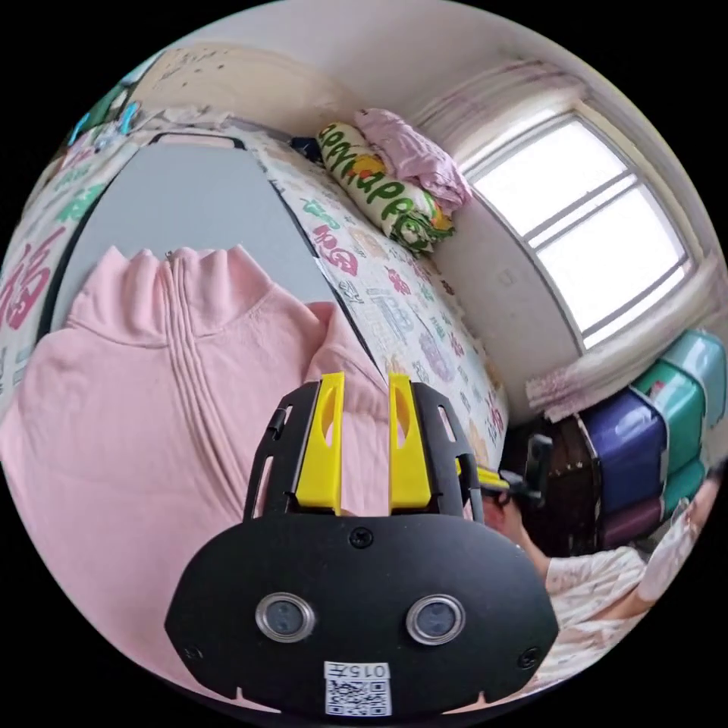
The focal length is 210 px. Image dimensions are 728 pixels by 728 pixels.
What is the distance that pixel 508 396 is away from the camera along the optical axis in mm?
1354

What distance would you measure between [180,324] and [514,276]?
1.676m

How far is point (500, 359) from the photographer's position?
1.358m

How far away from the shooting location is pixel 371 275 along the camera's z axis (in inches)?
26.05

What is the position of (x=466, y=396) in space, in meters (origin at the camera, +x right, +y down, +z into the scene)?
(0.384, 0.094, 0.770)

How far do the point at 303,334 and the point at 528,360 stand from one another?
152.2 cm

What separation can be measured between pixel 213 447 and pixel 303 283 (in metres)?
0.337

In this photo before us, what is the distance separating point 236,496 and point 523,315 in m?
1.660

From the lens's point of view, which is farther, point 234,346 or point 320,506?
point 234,346

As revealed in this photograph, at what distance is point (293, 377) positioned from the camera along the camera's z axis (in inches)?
11.18

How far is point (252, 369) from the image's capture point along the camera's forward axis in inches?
9.70

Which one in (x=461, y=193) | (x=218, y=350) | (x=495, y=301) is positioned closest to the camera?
(x=218, y=350)

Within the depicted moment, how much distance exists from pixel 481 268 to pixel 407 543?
167.4 cm

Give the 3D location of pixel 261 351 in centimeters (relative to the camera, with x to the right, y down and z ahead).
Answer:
(-14.2, -2.8, 26.4)

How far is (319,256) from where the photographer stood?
19.40 inches

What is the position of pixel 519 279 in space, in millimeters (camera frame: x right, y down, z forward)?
(1033, -631, 1144)

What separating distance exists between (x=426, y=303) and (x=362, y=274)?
438 millimetres

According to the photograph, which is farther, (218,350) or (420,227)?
(420,227)

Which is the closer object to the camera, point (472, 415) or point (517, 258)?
point (472, 415)

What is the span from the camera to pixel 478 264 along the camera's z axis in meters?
1.292

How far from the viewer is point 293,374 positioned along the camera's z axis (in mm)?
286

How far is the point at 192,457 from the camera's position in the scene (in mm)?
160

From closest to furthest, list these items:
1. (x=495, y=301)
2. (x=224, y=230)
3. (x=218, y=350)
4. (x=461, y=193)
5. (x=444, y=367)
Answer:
(x=218, y=350) < (x=224, y=230) < (x=444, y=367) < (x=461, y=193) < (x=495, y=301)
